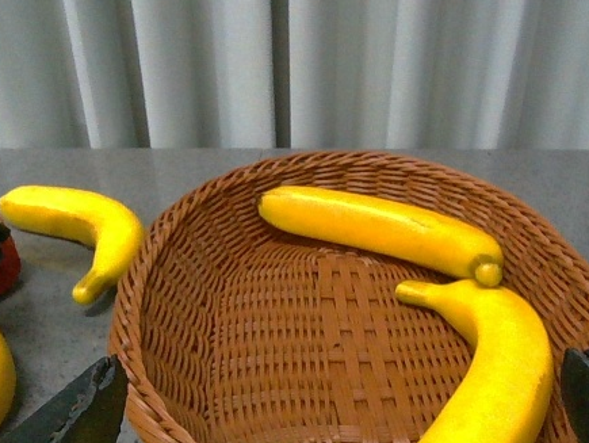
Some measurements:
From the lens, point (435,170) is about 0.42 meters away.
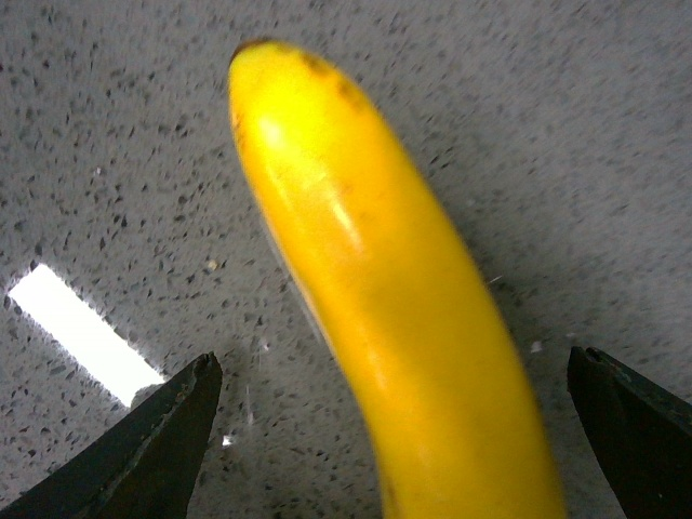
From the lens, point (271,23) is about 0.14 meters away.
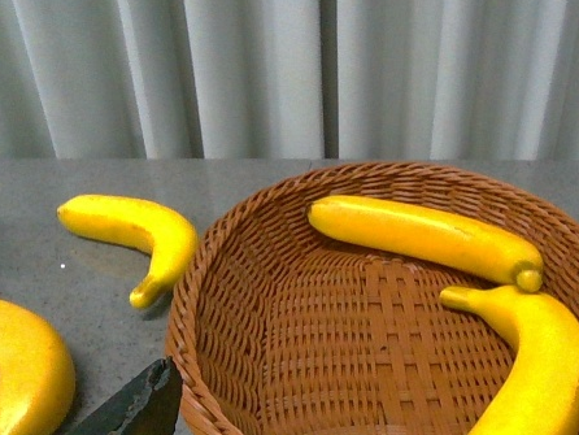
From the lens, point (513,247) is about 0.33 meters away.
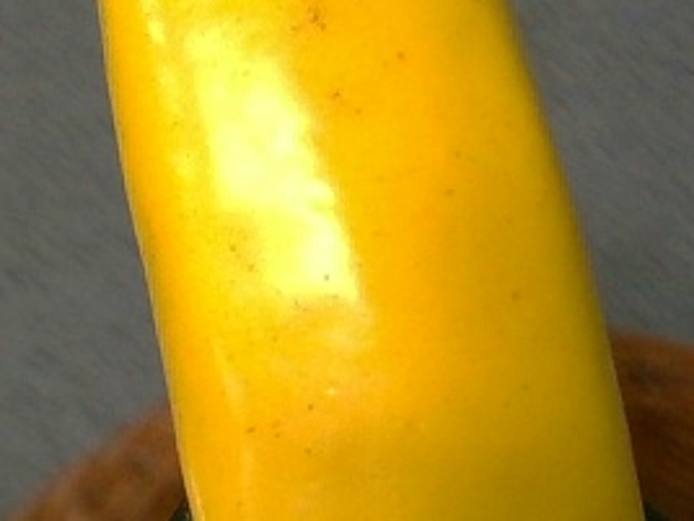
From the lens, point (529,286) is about 0.07 meters away.
